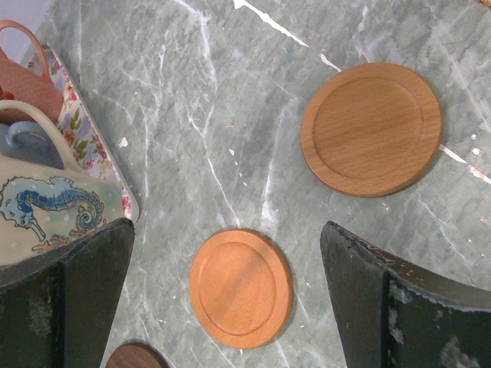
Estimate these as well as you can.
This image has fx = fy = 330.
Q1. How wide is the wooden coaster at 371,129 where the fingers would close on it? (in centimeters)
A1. 8.8 centimeters.

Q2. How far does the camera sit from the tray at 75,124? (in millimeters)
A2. 390 millimeters.

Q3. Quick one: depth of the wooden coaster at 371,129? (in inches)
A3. 8.5 inches.

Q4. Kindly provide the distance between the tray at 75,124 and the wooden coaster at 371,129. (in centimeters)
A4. 33.1 centimeters.

